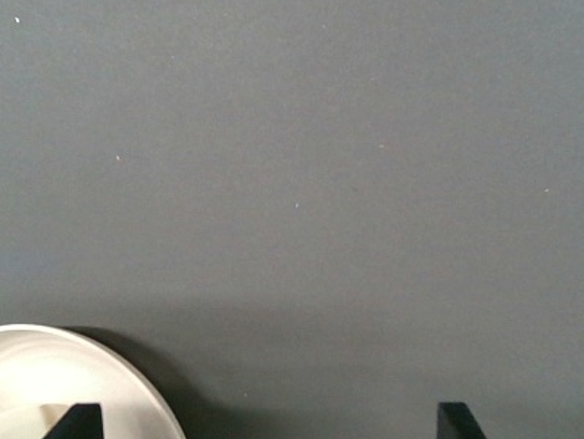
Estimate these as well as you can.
<question>How far from the camera would you say the spot at pixel [189, 405] is? I need it in centimeters.</question>
<answer>The range from the camera to the spot at pixel [189, 405] is 34.0 cm.</answer>
<question>How long would a straight line from the spot at pixel [318, 286] to the spot at pixel [472, 16] be? I need it in centimeters.</question>
<answer>The segment joining the spot at pixel [318, 286] and the spot at pixel [472, 16] has a length of 15.7 cm.</answer>
<question>Work out how far the spot at pixel [318, 286] is from the camera's viewpoint. I need it in centimeters.</question>
<answer>In camera coordinates, the spot at pixel [318, 286] has a depth of 31.0 cm.</answer>
<question>Find the depth of the spot at pixel [199, 248]. I need it in centimeters.</question>
<answer>Looking through the camera, the spot at pixel [199, 248] is about 32.4 cm away.</answer>
<question>How far apart are the spot at pixel [428, 170] and the spot at pixel [199, 248] in real space, point to point? I need it in centimeters.</question>
<answer>Taking depth into account, the spot at pixel [428, 170] and the spot at pixel [199, 248] are 13.4 cm apart.</answer>
<question>What distance is there between the spot at pixel [296, 90] and the spot at pixel [34, 270]? I need it in centimeters.</question>
<answer>The distance from the spot at pixel [296, 90] to the spot at pixel [34, 270] is 19.8 cm.</answer>
<question>I wonder if the spot at pixel [428, 170] is further away from the camera than the spot at pixel [34, 270]. True or false?</question>
<answer>False.</answer>
